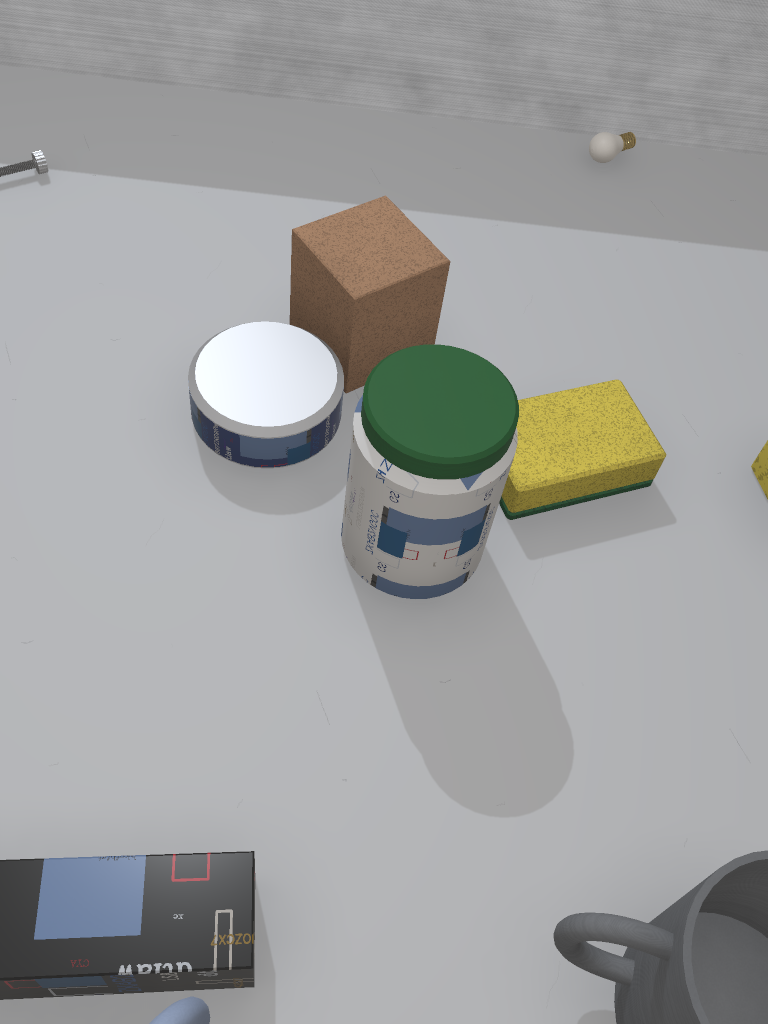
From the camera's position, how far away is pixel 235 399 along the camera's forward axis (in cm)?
53.7

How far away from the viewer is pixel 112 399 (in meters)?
0.575

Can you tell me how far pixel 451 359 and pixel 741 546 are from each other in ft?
0.700

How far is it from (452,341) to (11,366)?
0.261 meters

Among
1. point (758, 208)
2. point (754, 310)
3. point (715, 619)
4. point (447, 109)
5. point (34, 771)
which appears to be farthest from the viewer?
point (447, 109)

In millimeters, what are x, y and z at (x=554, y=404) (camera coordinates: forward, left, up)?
(564, -95, 60)

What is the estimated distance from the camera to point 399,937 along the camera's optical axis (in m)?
0.424

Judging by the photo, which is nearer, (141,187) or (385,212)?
(385,212)

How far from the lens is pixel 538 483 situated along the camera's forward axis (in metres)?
0.532

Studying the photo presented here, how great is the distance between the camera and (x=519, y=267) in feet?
2.204

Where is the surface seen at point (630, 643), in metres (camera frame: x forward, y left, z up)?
(0.515, -0.126, -0.067)

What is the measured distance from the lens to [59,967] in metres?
0.370

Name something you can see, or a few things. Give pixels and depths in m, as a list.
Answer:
- can [266, 394]: 0.541 m
- mug [669, 972]: 0.359 m

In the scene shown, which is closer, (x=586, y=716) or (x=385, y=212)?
(x=586, y=716)

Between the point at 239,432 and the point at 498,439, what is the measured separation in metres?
0.158

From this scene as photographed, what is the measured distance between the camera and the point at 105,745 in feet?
1.506

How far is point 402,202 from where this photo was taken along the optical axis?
699mm

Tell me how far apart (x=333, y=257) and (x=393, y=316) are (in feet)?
0.152
